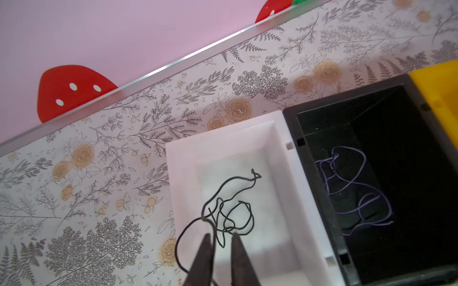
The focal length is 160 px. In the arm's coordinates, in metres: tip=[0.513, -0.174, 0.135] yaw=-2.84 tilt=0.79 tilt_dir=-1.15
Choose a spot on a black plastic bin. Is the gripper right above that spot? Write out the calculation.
Black plastic bin: at (379, 118)
Going straight down, the gripper lands at: (234, 219)
Gap right in the picture ≈ 0.159 m
Gap up in the picture ≈ 0.098 m
Picture right, in the arm's axes = (cos(yaw), sin(yaw)) = (cos(-2.84), sin(-2.84)) = (-0.955, -0.297)
Picture up, in the arm's axes = (-sin(yaw), cos(yaw)) = (0.297, -0.955)
Move = gap right · picture right + gap up · picture up = 0.159 · (-0.955, -0.297) + 0.098 · (0.297, -0.955) = (-0.123, -0.141) m
Target = tip + move = (0.513, -0.174) + (-0.123, -0.141) = (0.390, -0.315) m
Distance to move = √((-0.123)² + (-0.141)²) = 0.187 m
Lined up (within 0.02 m)? 0.187 ≥ 0.02, so no
